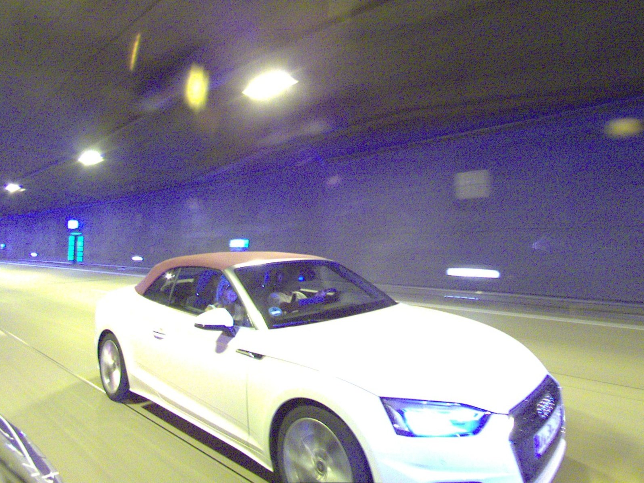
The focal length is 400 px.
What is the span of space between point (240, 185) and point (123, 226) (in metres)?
11.9

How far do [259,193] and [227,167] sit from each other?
7.89ft

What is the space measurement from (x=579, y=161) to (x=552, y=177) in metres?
0.60

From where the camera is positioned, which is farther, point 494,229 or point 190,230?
point 190,230

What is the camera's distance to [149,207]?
75.7ft

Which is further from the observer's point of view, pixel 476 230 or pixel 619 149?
pixel 476 230

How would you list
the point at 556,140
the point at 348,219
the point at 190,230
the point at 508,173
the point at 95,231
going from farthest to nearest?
the point at 95,231 → the point at 190,230 → the point at 348,219 → the point at 508,173 → the point at 556,140

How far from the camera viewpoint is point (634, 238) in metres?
7.98

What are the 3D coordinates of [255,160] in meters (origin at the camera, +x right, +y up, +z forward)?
(-2.73, 3.24, 16.72)

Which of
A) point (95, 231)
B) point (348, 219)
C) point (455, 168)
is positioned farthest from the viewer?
point (95, 231)

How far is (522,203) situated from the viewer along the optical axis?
9486 millimetres

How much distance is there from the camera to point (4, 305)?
10705 mm

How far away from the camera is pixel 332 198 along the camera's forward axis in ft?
45.0

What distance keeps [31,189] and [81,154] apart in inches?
504

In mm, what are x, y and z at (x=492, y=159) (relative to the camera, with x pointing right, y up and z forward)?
(4323, 2033, 10036)

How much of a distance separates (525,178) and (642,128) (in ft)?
7.76

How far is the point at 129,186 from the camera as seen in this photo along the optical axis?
22676 millimetres

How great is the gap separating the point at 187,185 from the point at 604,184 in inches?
679

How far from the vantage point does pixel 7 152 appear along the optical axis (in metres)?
15.6

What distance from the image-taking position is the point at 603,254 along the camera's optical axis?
8322 mm

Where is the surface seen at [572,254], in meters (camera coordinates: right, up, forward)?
(5.59, -0.28, 8.75)

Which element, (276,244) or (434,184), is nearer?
(434,184)

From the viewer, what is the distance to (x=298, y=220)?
1477cm
